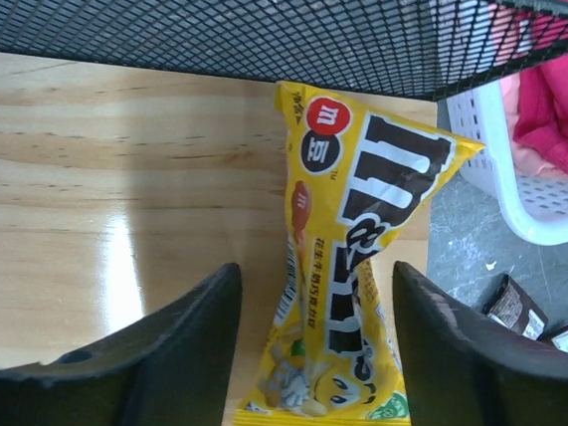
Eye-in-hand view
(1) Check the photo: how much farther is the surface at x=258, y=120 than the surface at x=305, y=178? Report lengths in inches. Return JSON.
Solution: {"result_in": 1.4}
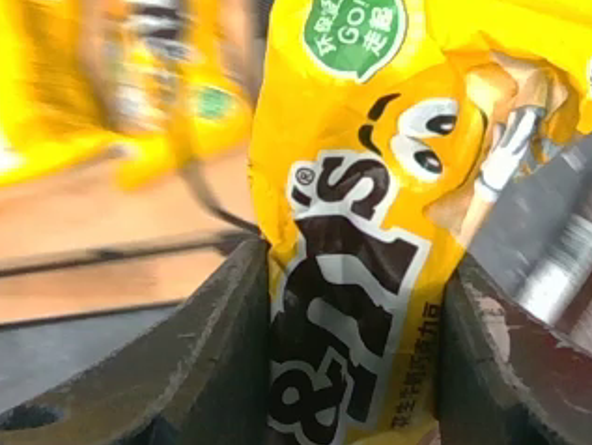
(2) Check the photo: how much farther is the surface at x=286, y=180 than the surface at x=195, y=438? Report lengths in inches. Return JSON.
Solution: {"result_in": 1.6}
